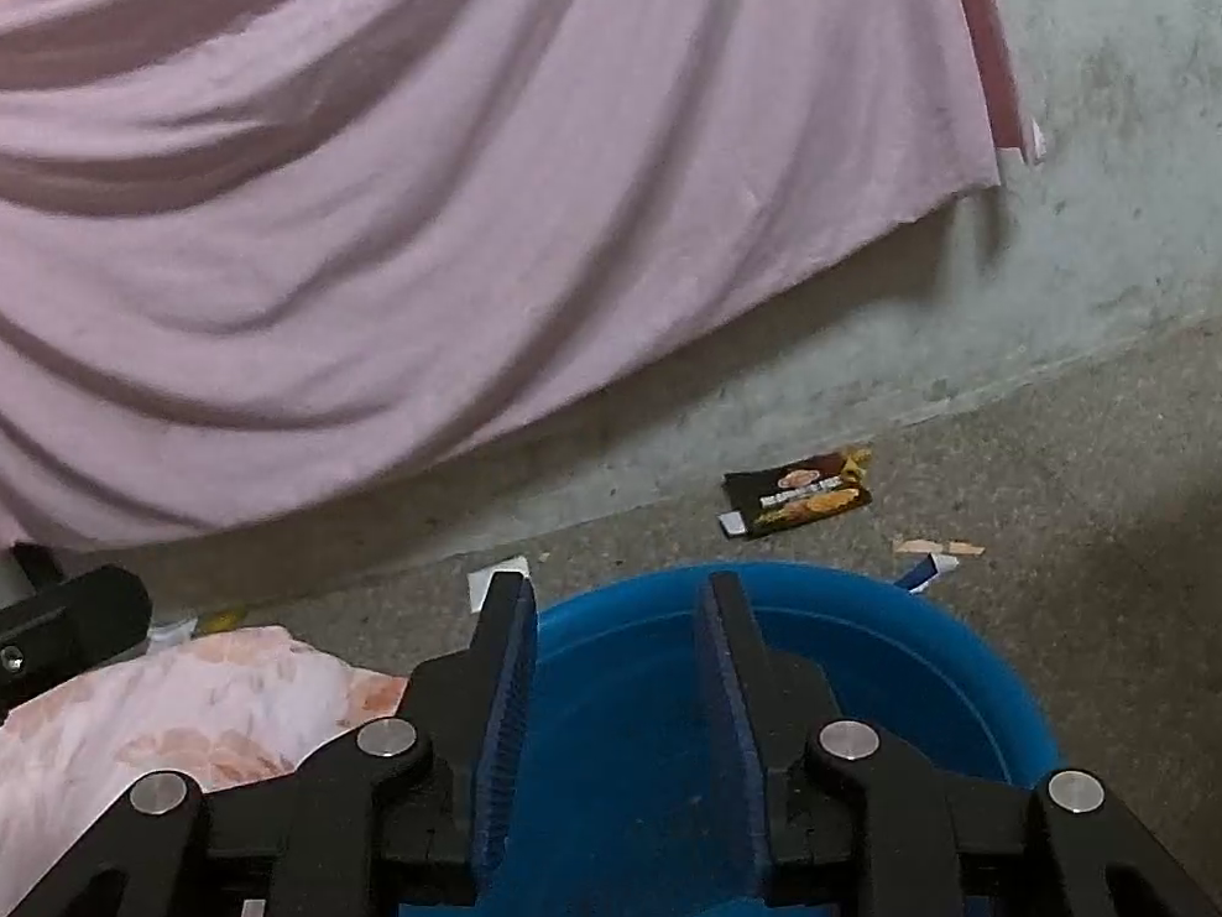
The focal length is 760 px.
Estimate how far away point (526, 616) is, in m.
0.106
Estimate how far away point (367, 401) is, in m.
0.984
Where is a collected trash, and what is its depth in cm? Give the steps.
Pixel: (828, 485)
Endpoints: (733, 507), (863, 480)
Span in pixels = sqrt((863 - 733)^2 + (507 - 480)^2) = 133 px
Actual span ≈ 20.2 cm
Distance = focal length * actual span / span in pixels = 760 * 20.2 / 133 = 115.4 cm
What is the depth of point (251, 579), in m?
1.210
